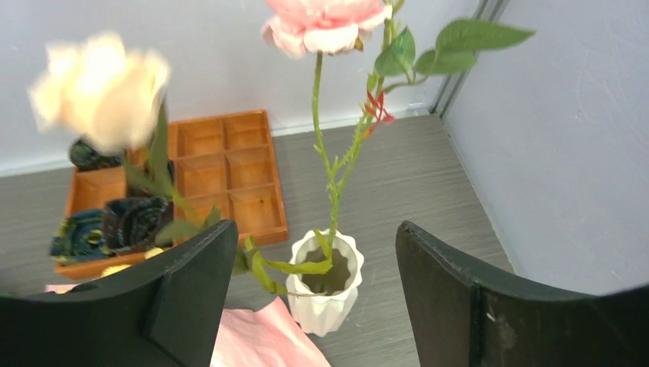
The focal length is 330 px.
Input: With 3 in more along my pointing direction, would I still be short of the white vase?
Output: Nope
